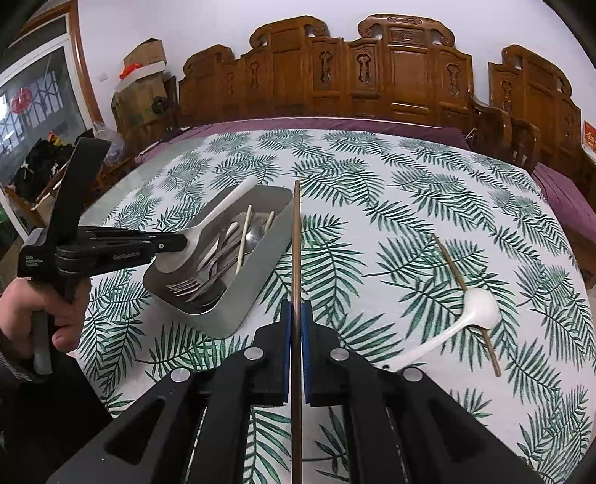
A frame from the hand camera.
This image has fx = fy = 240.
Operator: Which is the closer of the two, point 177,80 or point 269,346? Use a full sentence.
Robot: Checking point 177,80 against point 269,346, the one with less depth is point 269,346.
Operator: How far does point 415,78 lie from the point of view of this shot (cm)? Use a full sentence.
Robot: Measured from the camera, point 415,78 is 88.0 cm away.
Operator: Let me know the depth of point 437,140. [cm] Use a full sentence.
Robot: From where the picture was taken, point 437,140 is about 83.0 cm away.
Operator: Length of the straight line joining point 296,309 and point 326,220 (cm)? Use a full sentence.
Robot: Taking depth into account, point 296,309 and point 326,220 are 23.5 cm apart.
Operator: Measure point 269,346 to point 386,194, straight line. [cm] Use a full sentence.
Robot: A straight line from point 269,346 to point 386,194 would be 35.1 cm long.
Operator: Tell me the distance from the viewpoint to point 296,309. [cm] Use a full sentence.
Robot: The picture puts point 296,309 at a depth of 11.8 cm.
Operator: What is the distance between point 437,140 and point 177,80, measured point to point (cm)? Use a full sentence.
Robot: Point 177,80 lies at a distance from point 437,140 of about 206.0 cm.
